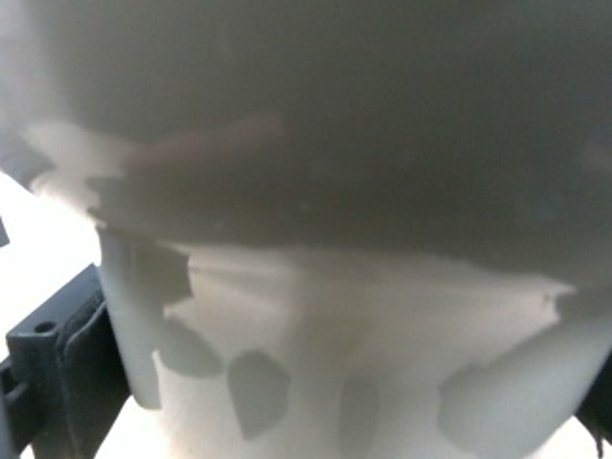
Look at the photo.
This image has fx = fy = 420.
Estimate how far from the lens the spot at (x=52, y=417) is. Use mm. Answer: 65
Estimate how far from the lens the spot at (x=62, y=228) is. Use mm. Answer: 324
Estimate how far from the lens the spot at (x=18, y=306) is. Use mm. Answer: 234
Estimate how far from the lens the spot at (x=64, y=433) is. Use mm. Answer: 66
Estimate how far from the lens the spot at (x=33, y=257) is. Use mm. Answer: 284
